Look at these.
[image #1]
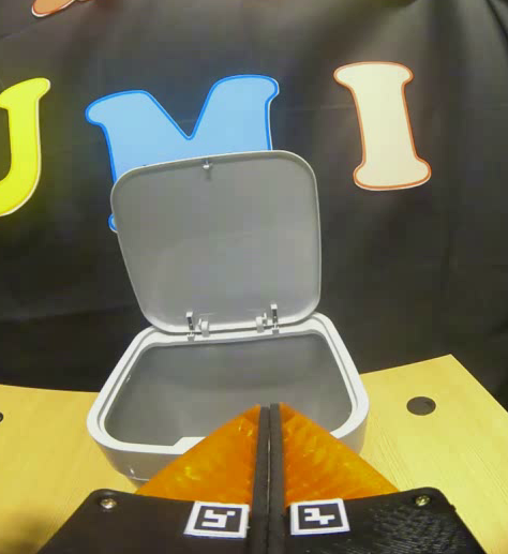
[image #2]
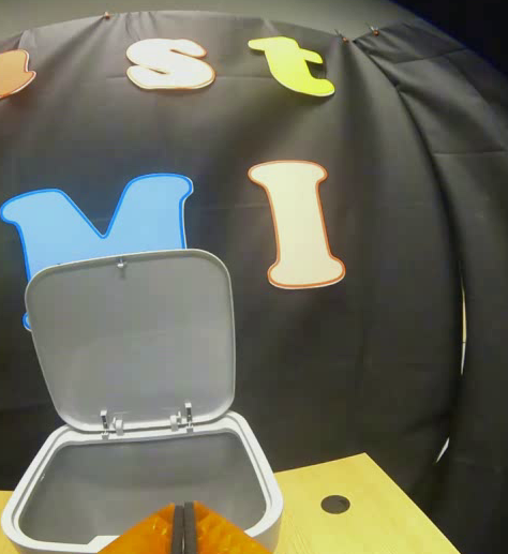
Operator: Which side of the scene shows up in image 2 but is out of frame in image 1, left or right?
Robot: right
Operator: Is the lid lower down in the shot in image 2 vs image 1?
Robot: yes
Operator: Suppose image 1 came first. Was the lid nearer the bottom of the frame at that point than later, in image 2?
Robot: no
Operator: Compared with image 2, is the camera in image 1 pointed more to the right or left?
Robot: left
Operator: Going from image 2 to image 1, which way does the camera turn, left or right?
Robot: left
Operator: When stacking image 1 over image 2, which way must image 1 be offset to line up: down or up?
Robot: down
